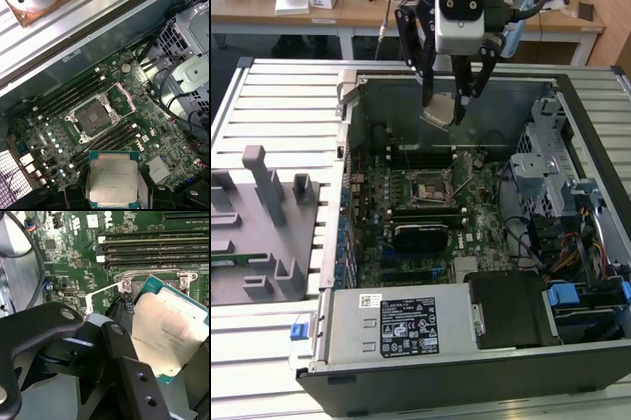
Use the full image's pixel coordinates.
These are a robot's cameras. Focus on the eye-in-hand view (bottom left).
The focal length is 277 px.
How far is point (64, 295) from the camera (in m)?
0.35
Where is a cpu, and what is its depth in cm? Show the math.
Position in the image: (168, 331)
Endpoints: (133, 313), (196, 350)
Size in pixels = sqrt((196 - 133)^2 + (350 - 313)^2) = 73 px
Actual size ≈ 4.2 cm
Distance = focal length * actual size / size in pixels = 277 * 4.2 / 73 = 15.9 cm
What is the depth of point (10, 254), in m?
0.34
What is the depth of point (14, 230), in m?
0.33
